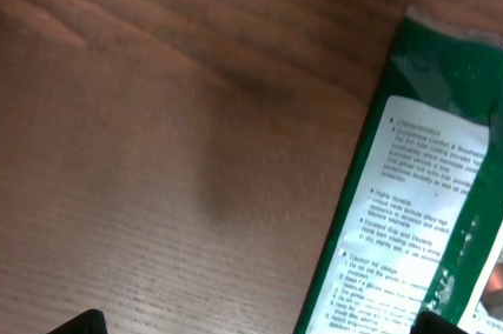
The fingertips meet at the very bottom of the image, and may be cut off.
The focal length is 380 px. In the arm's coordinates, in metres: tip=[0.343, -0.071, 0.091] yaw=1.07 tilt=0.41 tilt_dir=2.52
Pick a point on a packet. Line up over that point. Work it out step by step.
Packet: pixel (480, 224)
Going straight down, the gripper lands at: (244, 251)
Error right in the picture ≈ 0.111 m
Error up in the picture ≈ 0.018 m
Picture right, in the arm's axes = (cos(yaw), sin(yaw)) = (cos(1.07), sin(1.07)) = (0.480, 0.877)
Picture up, in the arm's axes = (-sin(yaw), cos(yaw)) = (-0.877, 0.480)
Move = error right · picture right + error up · picture up = 0.111 · (0.480, 0.877) + 0.018 · (-0.877, 0.480) = (0.037, 0.106) m
Goal = tip + move = (0.343, -0.071) + (0.037, 0.106) = (0.380, 0.035) m
Distance to move = √(0.037² + 0.106²) = 0.112 m
Lined up already (within 0.02 m)? 0.112 ≥ 0.02, so no
